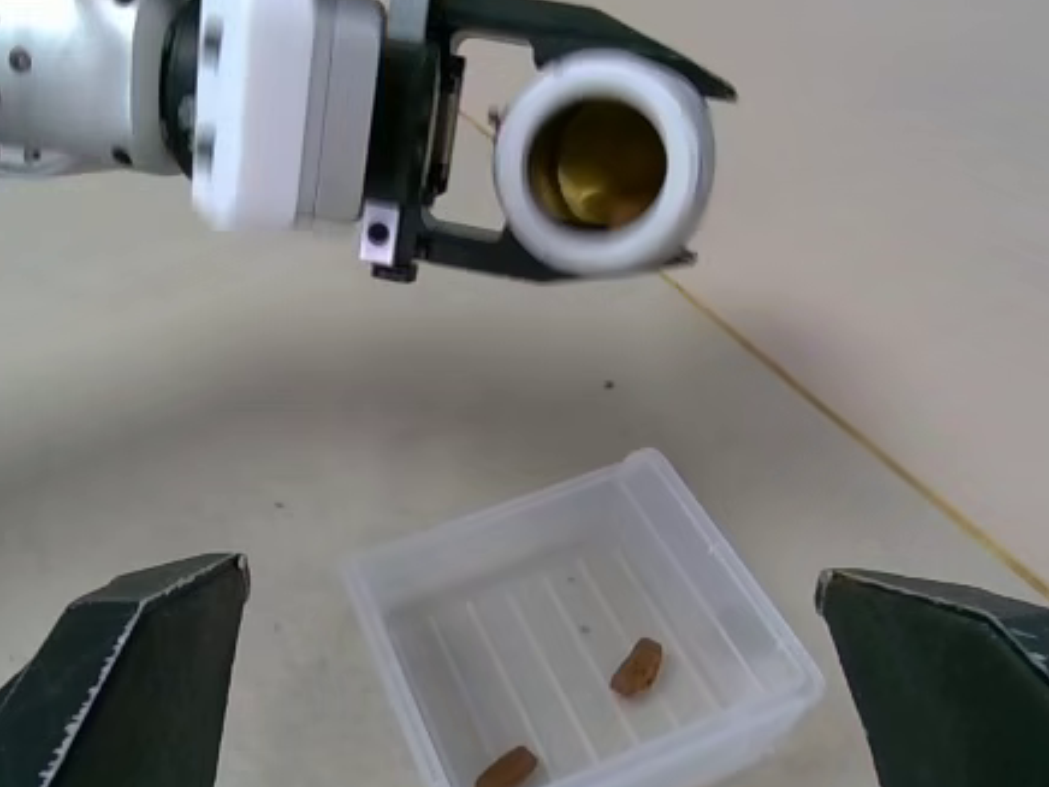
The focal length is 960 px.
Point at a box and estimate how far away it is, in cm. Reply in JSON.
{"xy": [501, 619], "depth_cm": 29.5}
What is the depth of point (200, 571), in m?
0.092
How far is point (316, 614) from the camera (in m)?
0.306
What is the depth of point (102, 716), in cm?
6.7
